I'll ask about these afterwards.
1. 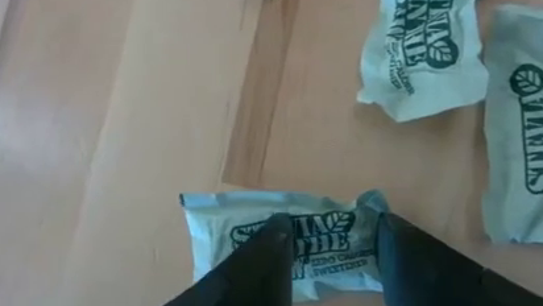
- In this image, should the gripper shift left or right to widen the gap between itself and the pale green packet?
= left
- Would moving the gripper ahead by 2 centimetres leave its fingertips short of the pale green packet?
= No.
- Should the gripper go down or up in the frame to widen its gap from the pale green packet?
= down
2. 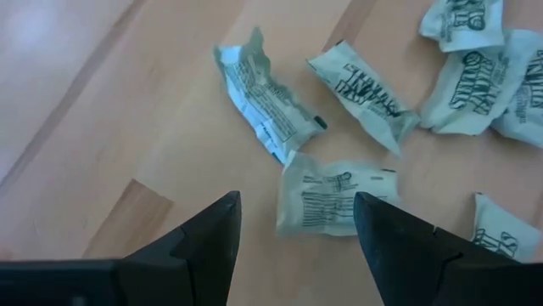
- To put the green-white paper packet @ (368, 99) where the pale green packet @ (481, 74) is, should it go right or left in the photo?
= right
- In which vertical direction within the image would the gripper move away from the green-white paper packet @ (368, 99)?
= down
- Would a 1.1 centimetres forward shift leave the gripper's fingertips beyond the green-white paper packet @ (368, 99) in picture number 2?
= No.
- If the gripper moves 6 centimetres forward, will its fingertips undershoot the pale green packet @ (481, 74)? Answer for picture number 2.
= No.
